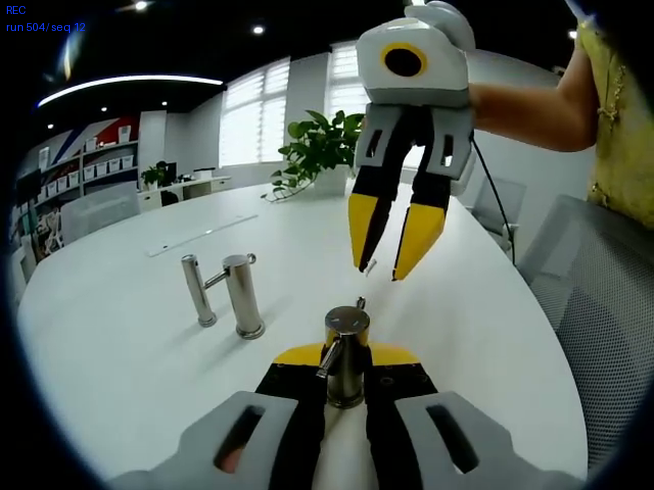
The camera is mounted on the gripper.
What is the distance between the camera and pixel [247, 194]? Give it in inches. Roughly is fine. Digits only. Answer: 34
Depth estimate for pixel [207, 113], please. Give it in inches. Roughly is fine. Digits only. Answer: 128
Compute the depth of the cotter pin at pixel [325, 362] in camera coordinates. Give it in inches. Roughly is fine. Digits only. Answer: 3
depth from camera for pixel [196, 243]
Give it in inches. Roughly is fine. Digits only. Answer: 13
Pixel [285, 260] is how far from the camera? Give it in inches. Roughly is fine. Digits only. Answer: 11
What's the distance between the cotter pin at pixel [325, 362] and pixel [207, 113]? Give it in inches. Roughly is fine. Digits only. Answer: 203
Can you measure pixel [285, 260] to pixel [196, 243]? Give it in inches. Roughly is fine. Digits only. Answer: 8
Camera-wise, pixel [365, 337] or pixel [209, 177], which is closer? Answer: pixel [365, 337]
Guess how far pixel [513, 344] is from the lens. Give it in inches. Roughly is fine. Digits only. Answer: 5
